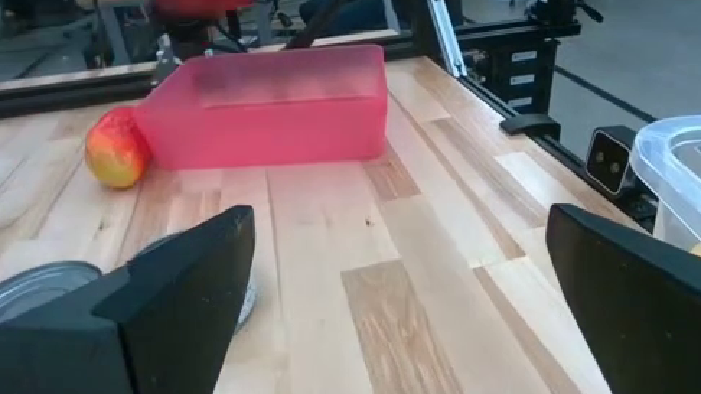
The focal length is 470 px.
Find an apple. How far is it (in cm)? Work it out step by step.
Pixel: (114, 150)
Opposite edges: (101, 118), (131, 186)
Apparent size = √((131 - 101)² + (186 - 118)²) = 74 px
True size ≈ 7.3 cm
Depth = focal length · true size / apparent size = 470 · 7.3 / 74 = 46.4 cm
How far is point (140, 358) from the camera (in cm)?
6.2
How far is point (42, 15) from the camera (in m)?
4.114
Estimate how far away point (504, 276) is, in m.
0.320
